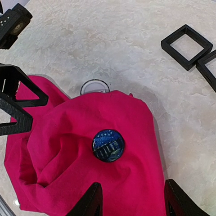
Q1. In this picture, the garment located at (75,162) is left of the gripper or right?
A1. Left.

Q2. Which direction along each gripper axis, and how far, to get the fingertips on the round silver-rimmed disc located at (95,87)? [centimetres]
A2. I'd say 6 cm left, 1 cm up and 20 cm forward.

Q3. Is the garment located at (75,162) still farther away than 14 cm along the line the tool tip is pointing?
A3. No.

